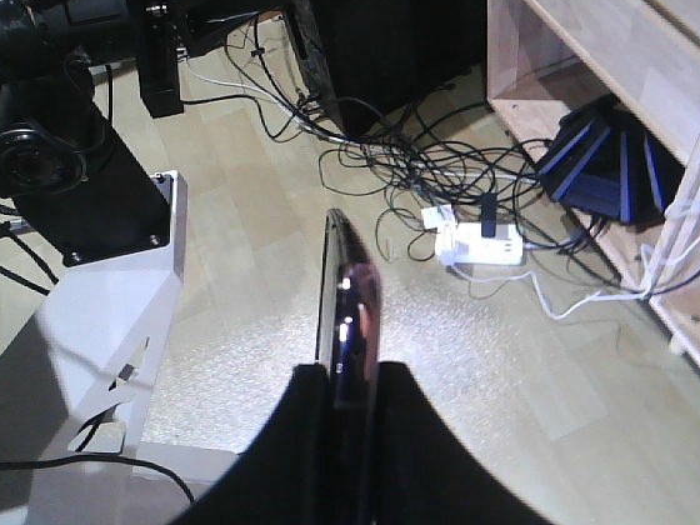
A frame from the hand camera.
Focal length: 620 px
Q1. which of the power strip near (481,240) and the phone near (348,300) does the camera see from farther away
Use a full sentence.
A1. In terms of distance to the camera, between the power strip near (481,240) and the phone near (348,300) the larger belongs to the power strip.

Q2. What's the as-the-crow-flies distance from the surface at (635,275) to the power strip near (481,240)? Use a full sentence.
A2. The surface at (635,275) and the power strip near (481,240) sit about 0.31 m from each other.

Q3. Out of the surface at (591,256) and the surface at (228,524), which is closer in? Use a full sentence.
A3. When the surface at (591,256) and the surface at (228,524) are compared by distance to the camera, the closer is the surface at (228,524).

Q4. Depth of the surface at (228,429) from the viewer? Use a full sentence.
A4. The surface at (228,429) has a depth from the camera of 1.24 m.

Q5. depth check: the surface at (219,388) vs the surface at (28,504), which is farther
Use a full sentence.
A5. Looking at the surface at (219,388) and the surface at (28,504), the one further back is the surface at (219,388).

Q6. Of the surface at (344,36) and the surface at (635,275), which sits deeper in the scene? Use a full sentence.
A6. Of the surface at (344,36) and the surface at (635,275), the camera is farther from the surface at (344,36).

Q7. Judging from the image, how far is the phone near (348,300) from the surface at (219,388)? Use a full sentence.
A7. The distance separating the phone near (348,300) and the surface at (219,388) is roughly 1.24 m.

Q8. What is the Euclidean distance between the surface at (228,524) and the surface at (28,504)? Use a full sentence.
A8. Taking depth into account, the surface at (228,524) and the surface at (28,504) are 0.46 m apart.

